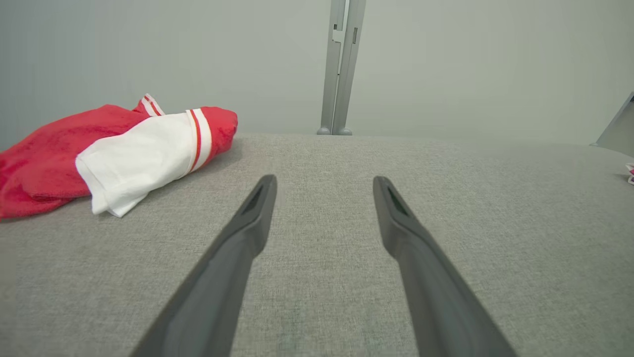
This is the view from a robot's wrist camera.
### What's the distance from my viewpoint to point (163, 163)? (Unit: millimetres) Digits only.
237

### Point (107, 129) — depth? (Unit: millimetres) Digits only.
259

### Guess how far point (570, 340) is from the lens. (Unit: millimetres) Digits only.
153

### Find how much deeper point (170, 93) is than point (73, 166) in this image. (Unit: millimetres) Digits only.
388

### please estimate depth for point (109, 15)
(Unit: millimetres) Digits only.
508

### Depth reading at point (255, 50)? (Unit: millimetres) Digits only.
577

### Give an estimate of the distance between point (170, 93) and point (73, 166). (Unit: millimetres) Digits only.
455

